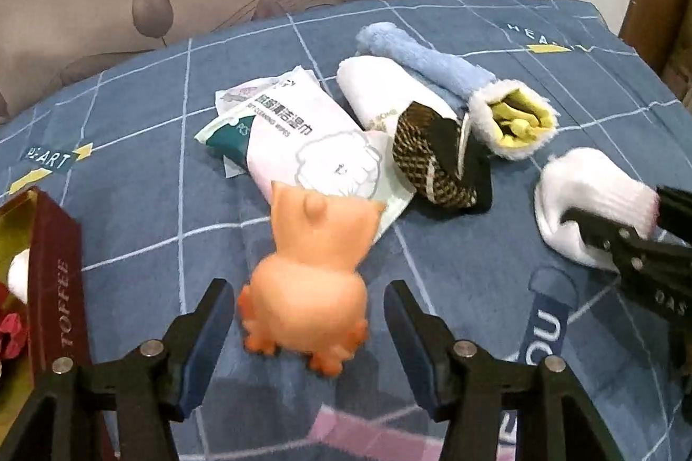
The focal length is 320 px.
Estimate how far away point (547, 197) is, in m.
0.161
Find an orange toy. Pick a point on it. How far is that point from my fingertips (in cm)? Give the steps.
Where the fingertips would meet: at (307, 281), depth: about 13.1 cm
Orange toy: at (303, 300), depth: about 11.7 cm
Forward = object depth - fingertip depth = 11.7 - 13.1 = -1.4 cm
Right of the fingertips: about -0.1 cm
Down from the fingertips: about 0.4 cm
Total distance = sqrt(forward^2 + right^2 + down^2) = sqrt((-1.4)^2 + (-0.1)^2 + 0.4^2) = 1.5 cm
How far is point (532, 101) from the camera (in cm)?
16.9
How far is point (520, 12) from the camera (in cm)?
34.7
